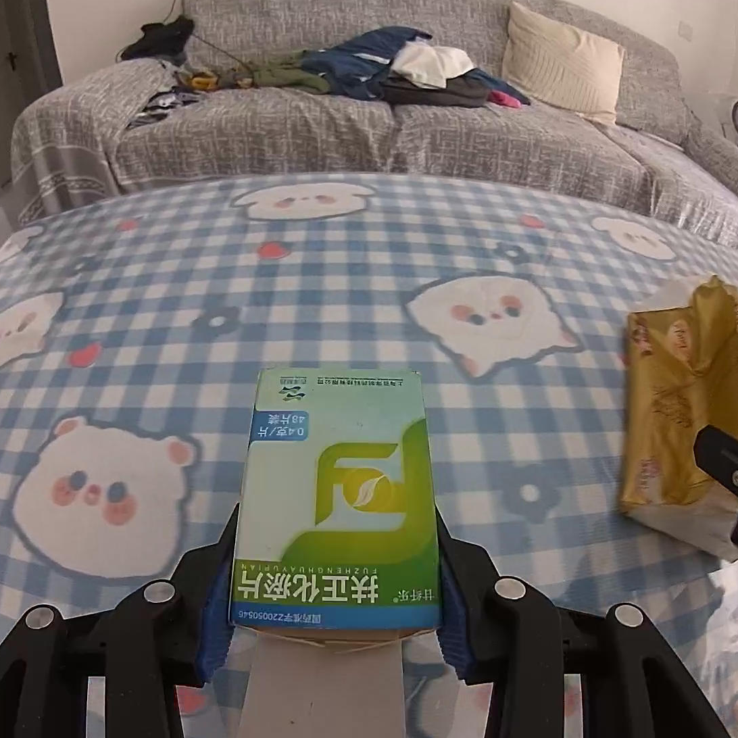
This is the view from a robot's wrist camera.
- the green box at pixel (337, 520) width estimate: 47 mm
